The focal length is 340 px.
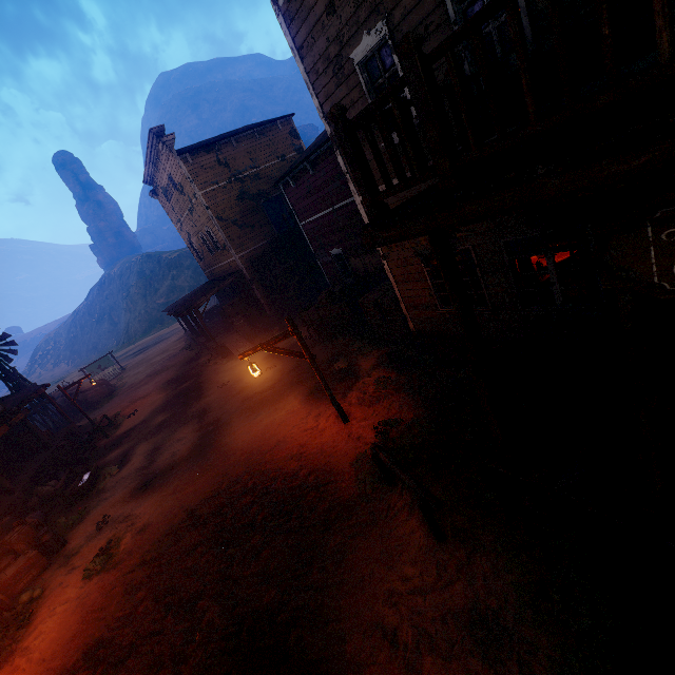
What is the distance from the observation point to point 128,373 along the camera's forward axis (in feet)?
107

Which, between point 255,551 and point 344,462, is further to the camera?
point 344,462

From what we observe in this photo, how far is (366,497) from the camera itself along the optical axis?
6.80 m

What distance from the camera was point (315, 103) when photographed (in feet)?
24.7

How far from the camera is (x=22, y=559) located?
9.58 metres

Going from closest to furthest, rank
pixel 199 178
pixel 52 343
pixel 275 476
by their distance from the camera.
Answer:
1. pixel 275 476
2. pixel 199 178
3. pixel 52 343

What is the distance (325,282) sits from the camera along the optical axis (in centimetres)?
2384

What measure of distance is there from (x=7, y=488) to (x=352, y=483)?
15.2 m

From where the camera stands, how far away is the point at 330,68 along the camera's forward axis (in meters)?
6.76

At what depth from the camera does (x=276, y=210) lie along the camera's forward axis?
1184 inches

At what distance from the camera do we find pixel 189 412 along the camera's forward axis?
15.6m

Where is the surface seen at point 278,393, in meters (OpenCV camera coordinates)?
(-2.25, 2.17, 12.98)

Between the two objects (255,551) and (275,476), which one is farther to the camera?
(275,476)

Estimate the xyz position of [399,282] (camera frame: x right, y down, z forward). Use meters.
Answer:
(1.62, -1.46, 8.88)

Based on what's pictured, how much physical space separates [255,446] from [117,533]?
4.49 meters

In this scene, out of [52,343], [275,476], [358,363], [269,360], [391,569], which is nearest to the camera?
[391,569]

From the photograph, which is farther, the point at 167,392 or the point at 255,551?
the point at 167,392

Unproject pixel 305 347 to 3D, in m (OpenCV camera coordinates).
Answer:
(-0.80, 0.25, 8.44)

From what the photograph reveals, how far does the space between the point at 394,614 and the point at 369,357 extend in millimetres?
8096

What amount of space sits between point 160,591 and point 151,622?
2.03 ft

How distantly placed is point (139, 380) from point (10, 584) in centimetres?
1991

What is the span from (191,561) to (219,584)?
1265 millimetres

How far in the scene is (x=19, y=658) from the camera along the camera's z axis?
7242 millimetres
